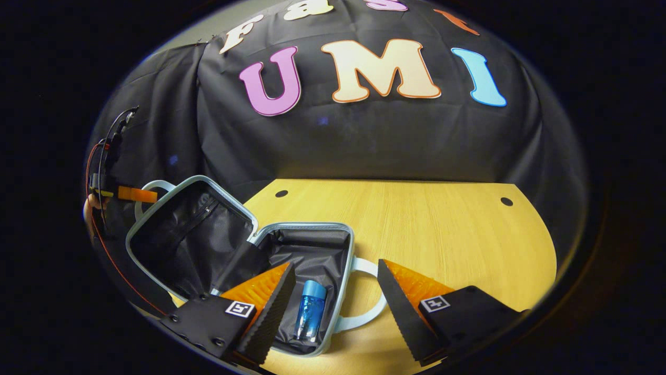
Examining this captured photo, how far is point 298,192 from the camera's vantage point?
66.5 centimetres

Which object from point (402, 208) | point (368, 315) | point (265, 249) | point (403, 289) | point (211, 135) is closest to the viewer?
point (403, 289)

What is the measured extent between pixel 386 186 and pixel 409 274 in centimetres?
52.0

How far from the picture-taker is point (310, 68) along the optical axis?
1.488 feet

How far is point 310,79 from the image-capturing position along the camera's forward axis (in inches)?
18.69

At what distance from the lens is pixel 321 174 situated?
685mm

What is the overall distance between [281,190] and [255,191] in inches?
8.18

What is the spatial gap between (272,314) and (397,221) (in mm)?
415

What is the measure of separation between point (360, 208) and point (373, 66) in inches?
21.32

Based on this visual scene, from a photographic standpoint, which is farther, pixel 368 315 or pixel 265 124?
pixel 265 124

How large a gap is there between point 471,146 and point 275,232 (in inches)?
27.85

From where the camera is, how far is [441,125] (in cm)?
44.9

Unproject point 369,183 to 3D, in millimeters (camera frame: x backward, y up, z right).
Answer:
(-639, 20, 138)

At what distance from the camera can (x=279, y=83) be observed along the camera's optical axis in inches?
19.70

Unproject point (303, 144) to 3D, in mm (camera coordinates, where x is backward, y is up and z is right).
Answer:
(-626, 188, -112)

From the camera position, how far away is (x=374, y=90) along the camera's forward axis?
45.4 centimetres

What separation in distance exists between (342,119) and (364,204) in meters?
0.327

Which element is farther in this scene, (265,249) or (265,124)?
(265,124)

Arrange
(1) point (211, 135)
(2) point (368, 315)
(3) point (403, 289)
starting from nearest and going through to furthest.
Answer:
(3) point (403, 289), (2) point (368, 315), (1) point (211, 135)

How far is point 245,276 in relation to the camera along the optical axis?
0.269 metres

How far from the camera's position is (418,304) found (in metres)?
0.064

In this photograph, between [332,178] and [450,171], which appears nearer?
[450,171]

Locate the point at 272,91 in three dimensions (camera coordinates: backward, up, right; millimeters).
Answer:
(-527, 425, -236)
